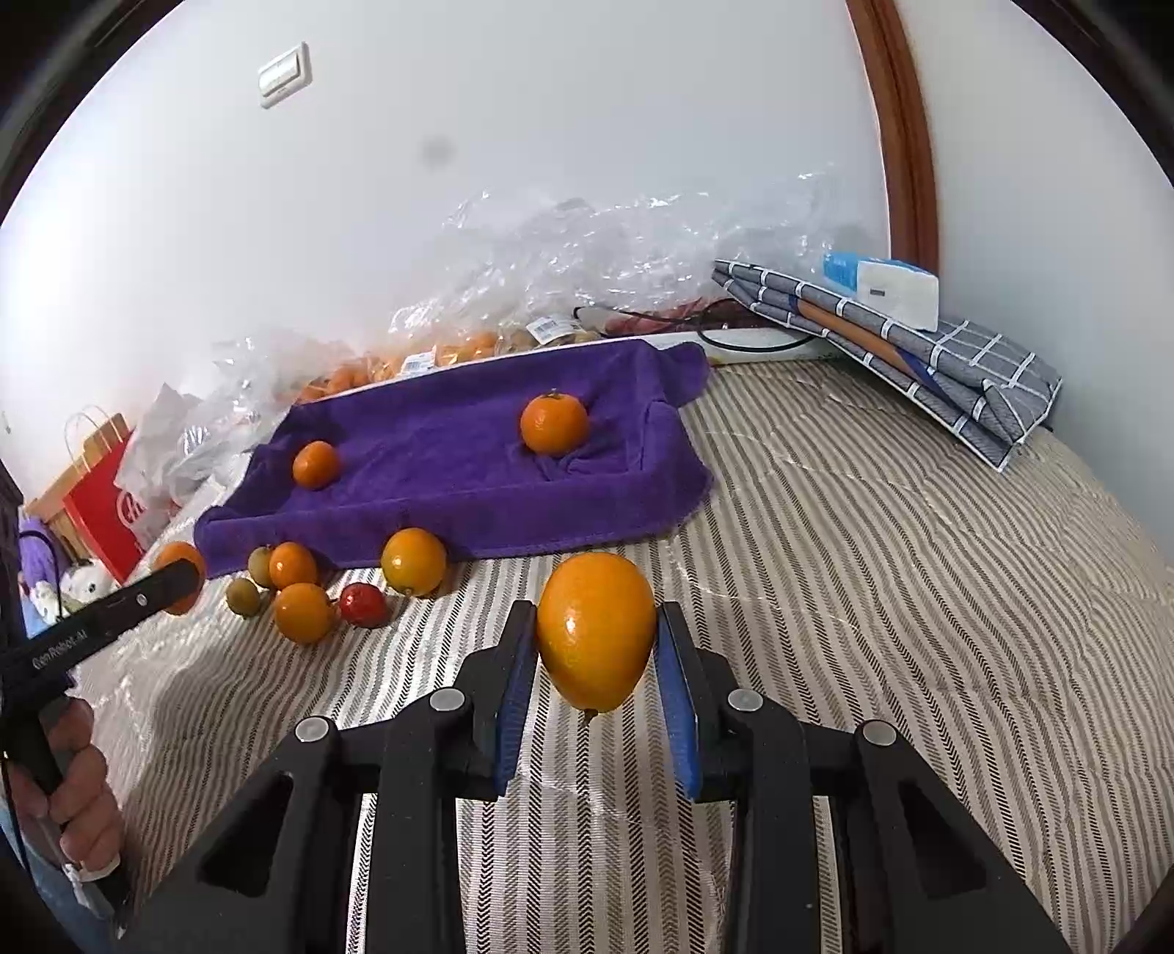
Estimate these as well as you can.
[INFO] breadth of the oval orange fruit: 2.9 cm
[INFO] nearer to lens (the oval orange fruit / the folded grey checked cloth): the oval orange fruit
